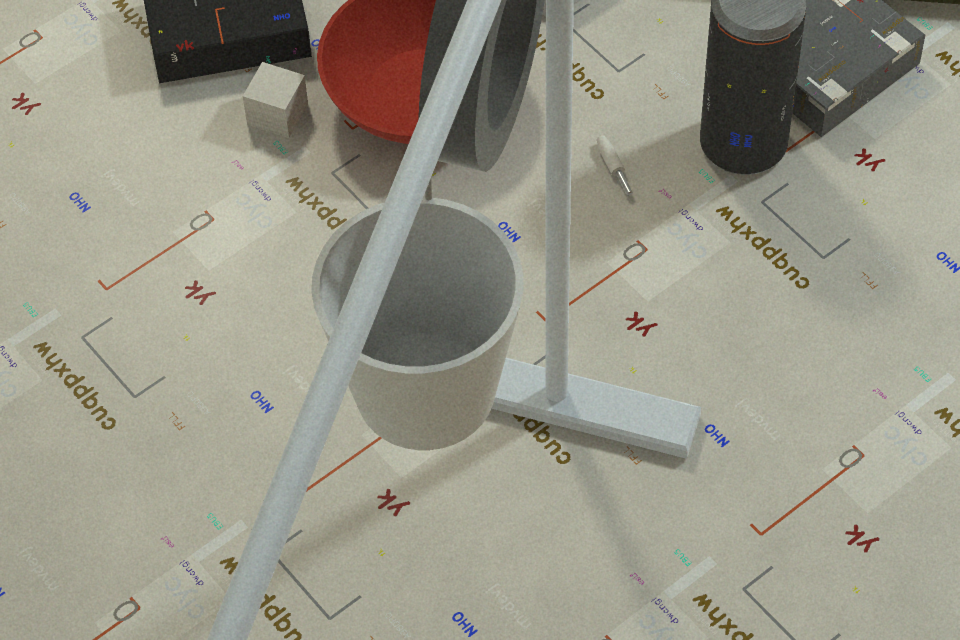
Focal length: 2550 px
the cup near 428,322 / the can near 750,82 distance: 0.5 m
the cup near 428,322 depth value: 1.0 m
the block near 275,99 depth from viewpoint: 1.5 m
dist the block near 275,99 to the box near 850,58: 0.3 m
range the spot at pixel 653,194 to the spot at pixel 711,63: 0.1 m
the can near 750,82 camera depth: 1.4 m
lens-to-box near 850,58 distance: 1.5 m
